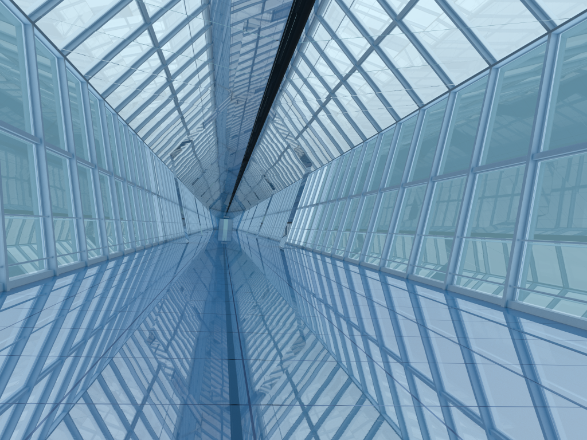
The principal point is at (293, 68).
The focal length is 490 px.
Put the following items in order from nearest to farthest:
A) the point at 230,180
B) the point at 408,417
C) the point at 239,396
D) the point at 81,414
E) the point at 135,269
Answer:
the point at 81,414 → the point at 408,417 → the point at 239,396 → the point at 135,269 → the point at 230,180

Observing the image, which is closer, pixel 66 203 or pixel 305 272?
pixel 305 272

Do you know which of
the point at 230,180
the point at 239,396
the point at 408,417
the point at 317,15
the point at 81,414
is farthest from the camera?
the point at 230,180

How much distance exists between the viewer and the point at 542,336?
5.05m

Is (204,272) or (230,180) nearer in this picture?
(204,272)

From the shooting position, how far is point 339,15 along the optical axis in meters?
6.41

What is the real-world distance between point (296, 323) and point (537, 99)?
5563mm

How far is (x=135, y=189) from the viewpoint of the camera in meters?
18.1

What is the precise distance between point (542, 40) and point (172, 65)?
7.04 m

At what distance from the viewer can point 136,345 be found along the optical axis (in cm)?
384

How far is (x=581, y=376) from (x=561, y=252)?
39.8 m

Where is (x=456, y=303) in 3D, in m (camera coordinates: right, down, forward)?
(2.39, 3.45, 7.13)

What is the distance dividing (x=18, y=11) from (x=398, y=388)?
28.1ft

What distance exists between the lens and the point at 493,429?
2504 millimetres

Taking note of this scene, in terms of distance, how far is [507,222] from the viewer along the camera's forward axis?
34.9 meters

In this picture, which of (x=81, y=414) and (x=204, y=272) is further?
(x=204, y=272)

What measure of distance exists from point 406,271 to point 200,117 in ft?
22.5

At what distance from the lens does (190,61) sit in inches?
360

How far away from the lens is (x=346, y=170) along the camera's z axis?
70.4 feet

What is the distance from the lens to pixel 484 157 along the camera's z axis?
36.3 meters

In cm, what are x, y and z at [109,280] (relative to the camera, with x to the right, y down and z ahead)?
(-298, 343, 786)

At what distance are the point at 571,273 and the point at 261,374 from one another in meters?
42.0

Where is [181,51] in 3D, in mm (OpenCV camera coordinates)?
(-2018, -317, 8741)
